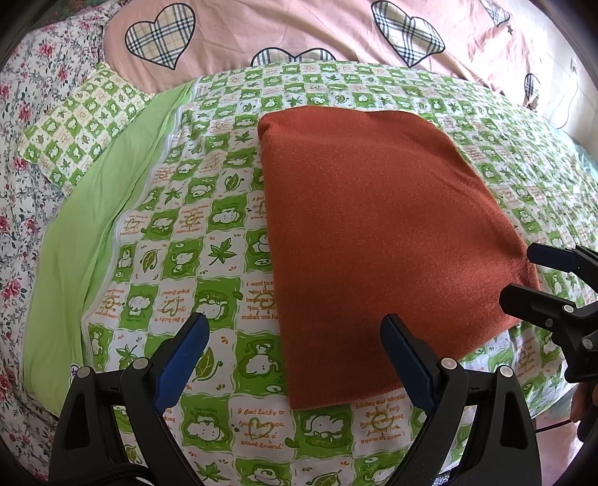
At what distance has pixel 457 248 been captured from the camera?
0.476 feet

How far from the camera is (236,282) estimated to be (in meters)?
0.181

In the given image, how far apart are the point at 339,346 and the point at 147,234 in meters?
0.222

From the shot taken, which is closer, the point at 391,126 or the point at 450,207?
the point at 450,207

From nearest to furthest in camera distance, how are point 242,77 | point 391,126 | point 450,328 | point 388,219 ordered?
point 450,328 < point 388,219 < point 391,126 < point 242,77

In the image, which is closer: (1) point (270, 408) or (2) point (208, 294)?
(1) point (270, 408)

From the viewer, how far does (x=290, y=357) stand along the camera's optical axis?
5.25 inches

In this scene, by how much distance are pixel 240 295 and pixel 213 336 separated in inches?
1.51

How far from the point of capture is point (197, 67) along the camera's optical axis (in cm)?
39.9

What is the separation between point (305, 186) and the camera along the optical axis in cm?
18.0

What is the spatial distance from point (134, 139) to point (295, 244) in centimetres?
44.5

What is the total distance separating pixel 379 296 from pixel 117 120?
24.71 inches

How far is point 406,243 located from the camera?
0.489 feet

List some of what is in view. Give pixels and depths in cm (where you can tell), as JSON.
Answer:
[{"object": "rust-orange knitted garment", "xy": [381, 239], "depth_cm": 15.2}, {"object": "green-and-white checked cartoon-print quilt", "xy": [209, 232], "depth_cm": 21.4}, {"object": "matching green checked pillow", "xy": [86, 123]}]

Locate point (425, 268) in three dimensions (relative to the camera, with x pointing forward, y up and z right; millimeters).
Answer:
(139, -12, 90)

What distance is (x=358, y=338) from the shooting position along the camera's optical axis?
12.7cm

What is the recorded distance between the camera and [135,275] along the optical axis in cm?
19.0

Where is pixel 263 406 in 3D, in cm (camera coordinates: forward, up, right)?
(12.6, -10.2, -2.0)
